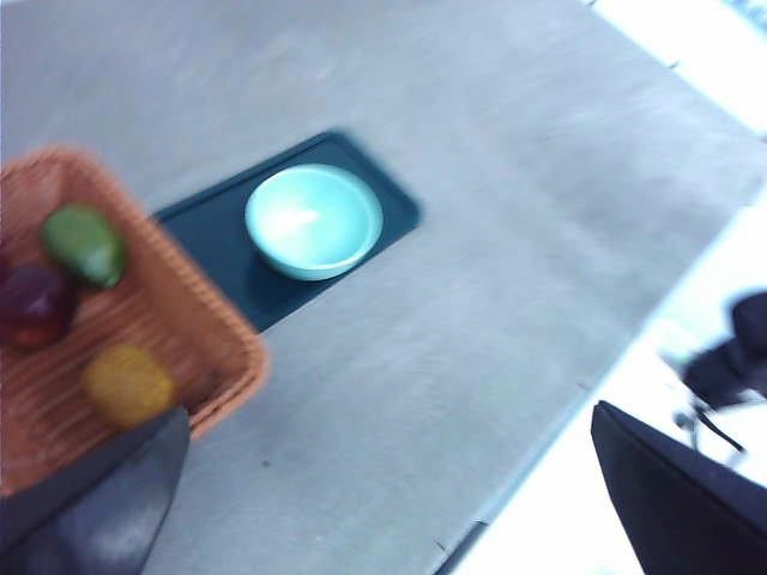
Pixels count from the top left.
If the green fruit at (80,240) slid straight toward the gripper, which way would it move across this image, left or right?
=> right
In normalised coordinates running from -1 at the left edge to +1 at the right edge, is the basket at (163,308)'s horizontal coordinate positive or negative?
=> negative
